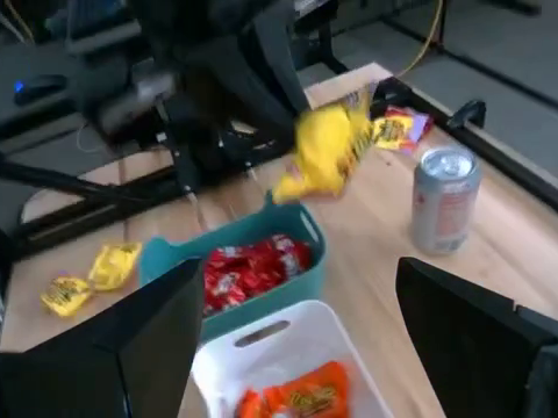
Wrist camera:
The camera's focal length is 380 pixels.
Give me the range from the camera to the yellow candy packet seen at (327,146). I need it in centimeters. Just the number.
18.4
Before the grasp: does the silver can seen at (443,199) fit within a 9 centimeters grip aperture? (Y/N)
Y
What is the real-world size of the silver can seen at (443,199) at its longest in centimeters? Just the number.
12.9
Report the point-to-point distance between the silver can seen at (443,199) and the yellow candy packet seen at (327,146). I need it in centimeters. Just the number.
25.4
